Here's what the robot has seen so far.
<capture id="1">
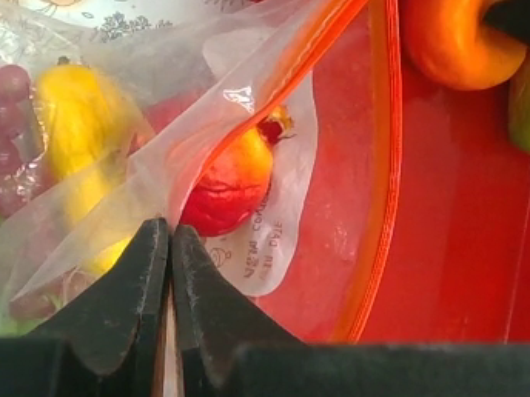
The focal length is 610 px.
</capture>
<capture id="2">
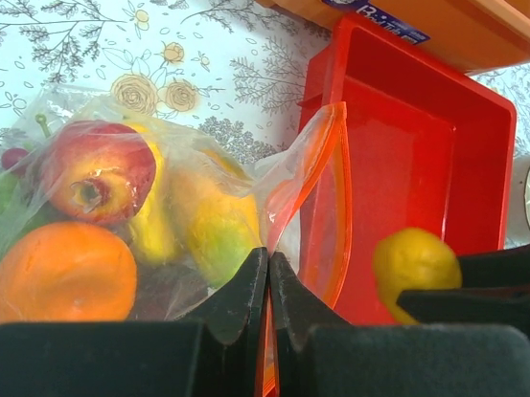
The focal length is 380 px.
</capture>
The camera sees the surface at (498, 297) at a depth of 22 cm.
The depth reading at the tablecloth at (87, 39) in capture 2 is 31 cm.
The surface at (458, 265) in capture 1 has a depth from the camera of 46 cm.
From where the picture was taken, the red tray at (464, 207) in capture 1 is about 45 cm away.
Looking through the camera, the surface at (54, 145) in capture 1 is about 26 cm away.
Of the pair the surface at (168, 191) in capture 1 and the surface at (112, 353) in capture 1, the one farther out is the surface at (168, 191) in capture 1.
